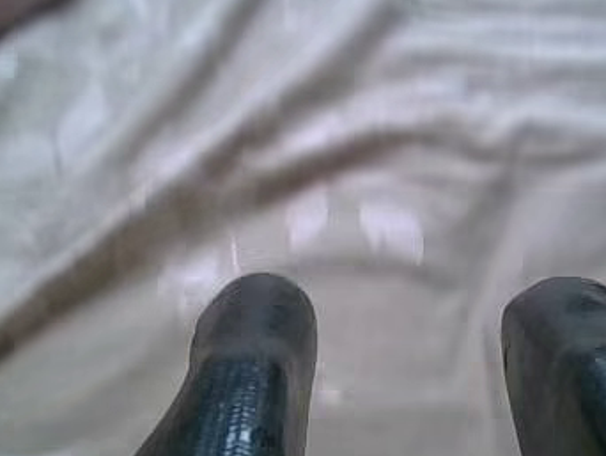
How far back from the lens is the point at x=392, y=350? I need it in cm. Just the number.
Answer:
30.7
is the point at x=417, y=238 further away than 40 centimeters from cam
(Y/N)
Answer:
N
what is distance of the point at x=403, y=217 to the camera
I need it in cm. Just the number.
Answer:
34.1
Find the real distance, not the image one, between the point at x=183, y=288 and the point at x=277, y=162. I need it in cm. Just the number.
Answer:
7.9
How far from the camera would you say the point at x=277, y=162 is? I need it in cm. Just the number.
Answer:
36.1
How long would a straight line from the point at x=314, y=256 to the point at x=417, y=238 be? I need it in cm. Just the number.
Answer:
4.9
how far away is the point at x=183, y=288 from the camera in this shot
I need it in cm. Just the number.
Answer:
33.2
